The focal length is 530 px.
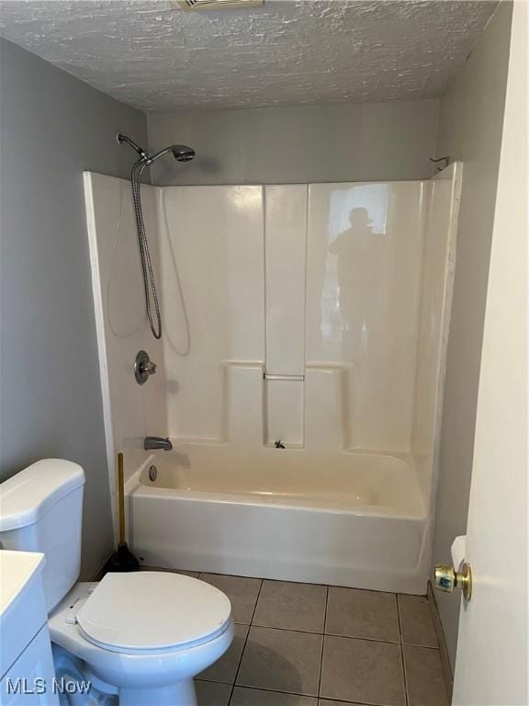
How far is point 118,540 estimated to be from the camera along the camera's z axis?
2.54 m

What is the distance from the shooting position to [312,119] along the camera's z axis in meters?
2.66

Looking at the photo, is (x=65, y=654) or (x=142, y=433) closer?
(x=65, y=654)

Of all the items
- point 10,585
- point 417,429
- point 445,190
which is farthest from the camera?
point 417,429

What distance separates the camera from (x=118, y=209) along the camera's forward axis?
240 centimetres

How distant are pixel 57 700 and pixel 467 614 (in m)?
1.01

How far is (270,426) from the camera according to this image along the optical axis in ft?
9.91

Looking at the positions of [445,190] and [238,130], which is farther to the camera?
[238,130]

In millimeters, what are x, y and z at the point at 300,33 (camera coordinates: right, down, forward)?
(110, -967, 1604)

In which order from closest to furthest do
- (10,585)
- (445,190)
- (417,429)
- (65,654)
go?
(10,585)
(65,654)
(445,190)
(417,429)

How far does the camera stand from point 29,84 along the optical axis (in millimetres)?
1786

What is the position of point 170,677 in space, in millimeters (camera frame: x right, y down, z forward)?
(-276, 948, 1549)

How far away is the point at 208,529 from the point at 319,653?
2.35 feet

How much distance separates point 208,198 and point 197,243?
24 centimetres

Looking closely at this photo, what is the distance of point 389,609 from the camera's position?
2.29 m

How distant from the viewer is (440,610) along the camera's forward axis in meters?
2.14

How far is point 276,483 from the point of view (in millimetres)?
2990

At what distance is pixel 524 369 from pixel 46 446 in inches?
68.8

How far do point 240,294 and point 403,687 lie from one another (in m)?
1.92

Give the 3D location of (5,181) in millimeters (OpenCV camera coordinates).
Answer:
(-828, -547, 1689)

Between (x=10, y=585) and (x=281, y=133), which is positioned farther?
(x=281, y=133)

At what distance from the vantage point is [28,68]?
1772 mm

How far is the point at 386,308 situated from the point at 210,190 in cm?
111
